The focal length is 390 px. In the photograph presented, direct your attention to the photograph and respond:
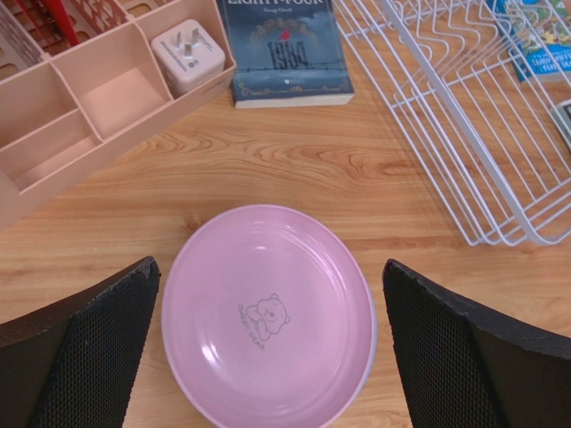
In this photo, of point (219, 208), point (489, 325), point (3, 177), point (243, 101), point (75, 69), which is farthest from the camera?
point (243, 101)

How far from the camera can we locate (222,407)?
0.309 metres

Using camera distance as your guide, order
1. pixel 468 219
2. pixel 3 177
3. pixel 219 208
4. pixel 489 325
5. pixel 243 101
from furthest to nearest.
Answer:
pixel 468 219
pixel 243 101
pixel 219 208
pixel 3 177
pixel 489 325

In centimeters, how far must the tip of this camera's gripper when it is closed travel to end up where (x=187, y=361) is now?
20.5

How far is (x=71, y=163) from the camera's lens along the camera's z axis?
0.330 meters

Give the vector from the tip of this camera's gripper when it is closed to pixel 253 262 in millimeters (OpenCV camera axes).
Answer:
(-25, 27, 227)

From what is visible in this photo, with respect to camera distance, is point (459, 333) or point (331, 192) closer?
point (459, 333)

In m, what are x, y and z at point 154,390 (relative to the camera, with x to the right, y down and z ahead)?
(-0.117, 0.157, 0.337)

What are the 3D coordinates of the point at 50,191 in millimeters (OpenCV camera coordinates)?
(-214, -20, 343)

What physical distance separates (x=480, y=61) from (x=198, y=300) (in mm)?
543

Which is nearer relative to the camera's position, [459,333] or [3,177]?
[459,333]

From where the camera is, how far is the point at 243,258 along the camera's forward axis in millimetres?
373

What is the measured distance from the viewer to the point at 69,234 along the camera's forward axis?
0.352m

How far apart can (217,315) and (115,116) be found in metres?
0.217

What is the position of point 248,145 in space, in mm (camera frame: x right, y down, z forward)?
(-42, -76, 435)

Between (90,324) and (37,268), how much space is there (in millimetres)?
302

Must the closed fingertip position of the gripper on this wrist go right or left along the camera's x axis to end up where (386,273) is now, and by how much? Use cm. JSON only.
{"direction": "right", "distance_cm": 4.4}

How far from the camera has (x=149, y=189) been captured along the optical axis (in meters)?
0.387

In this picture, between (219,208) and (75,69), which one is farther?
(219,208)

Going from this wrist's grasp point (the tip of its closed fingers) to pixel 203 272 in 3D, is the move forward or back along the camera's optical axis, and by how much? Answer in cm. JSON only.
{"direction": "forward", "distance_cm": 19.9}

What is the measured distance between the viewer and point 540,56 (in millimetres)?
603

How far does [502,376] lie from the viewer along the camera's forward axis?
73 mm

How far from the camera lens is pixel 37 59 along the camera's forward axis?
33.3 cm

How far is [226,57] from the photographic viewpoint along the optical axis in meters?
0.409

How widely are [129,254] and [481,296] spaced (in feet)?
1.327

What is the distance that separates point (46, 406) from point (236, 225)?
300mm

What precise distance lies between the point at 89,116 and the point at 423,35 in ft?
1.550
